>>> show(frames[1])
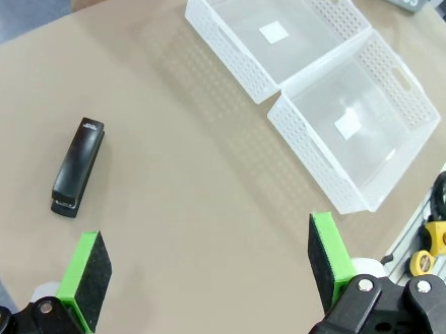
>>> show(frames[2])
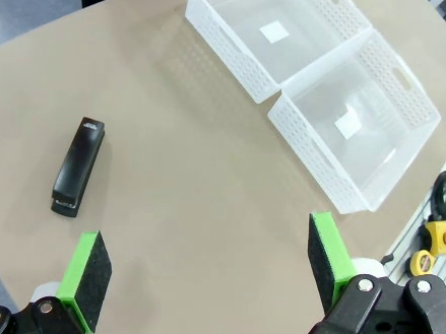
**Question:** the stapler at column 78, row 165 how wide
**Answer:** About 0.032 meters across.

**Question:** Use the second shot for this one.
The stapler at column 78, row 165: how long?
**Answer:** I make the stapler at column 78, row 165 about 0.122 meters.

